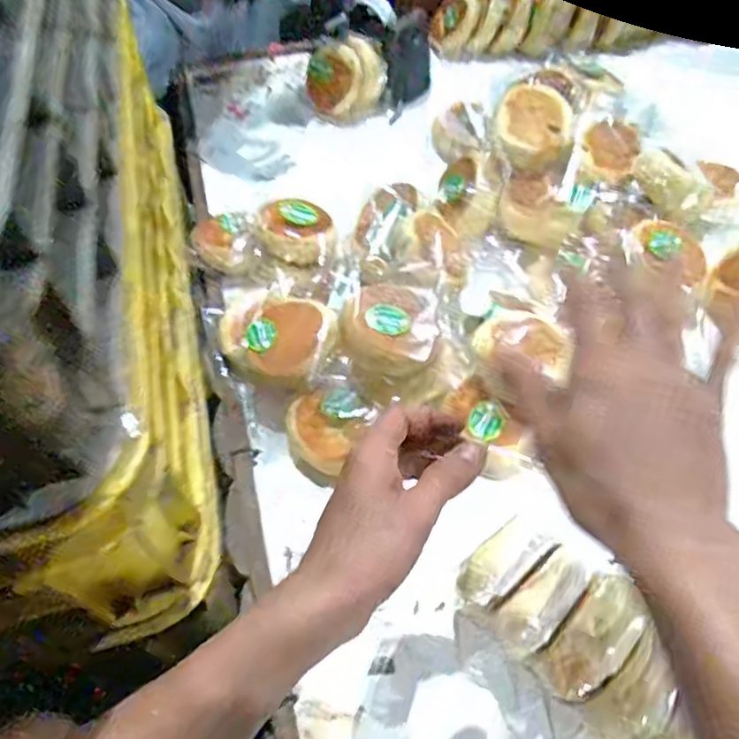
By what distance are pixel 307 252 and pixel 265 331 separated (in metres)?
0.10

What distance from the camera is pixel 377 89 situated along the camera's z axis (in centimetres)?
89.7

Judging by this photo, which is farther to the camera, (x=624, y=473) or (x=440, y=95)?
(x=440, y=95)

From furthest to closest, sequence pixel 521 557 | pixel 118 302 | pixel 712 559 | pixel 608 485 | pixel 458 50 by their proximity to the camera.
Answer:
pixel 458 50
pixel 521 557
pixel 118 302
pixel 608 485
pixel 712 559

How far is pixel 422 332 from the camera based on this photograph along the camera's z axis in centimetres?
57.5

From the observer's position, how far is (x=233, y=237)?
711mm

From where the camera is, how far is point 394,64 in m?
0.95

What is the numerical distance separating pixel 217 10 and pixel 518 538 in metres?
0.99

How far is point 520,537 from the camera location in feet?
1.50

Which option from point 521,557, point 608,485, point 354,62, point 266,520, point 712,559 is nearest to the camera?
point 712,559

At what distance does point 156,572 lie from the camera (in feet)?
1.23

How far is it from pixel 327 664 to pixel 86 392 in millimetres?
297

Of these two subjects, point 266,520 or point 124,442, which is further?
point 266,520

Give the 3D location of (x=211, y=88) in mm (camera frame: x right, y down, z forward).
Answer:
(-236, -420, 971)

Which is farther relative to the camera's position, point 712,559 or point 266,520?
point 266,520

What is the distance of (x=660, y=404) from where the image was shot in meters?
0.29

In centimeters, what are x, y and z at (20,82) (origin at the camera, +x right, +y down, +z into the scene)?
(-13.9, -11.4, 25.8)

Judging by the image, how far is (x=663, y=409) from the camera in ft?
0.96

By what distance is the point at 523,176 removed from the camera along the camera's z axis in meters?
0.69

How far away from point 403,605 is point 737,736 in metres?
0.31

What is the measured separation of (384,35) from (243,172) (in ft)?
1.00

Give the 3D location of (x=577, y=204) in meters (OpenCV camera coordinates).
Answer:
(0.220, -0.174, 0.685)

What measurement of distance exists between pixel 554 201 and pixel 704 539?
49.6cm
